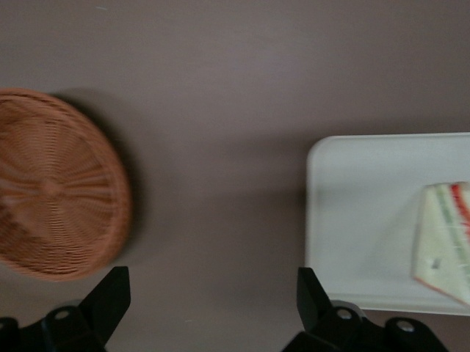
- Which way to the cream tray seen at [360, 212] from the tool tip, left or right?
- right
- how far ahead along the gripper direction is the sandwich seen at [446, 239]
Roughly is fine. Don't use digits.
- twenty-two centimetres
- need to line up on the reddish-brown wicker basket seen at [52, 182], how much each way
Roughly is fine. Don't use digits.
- twenty-eight centimetres left and zero centimetres up
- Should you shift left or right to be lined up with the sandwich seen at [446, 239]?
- right
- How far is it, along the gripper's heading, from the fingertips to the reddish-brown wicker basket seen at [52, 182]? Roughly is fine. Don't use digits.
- twenty-nine centimetres
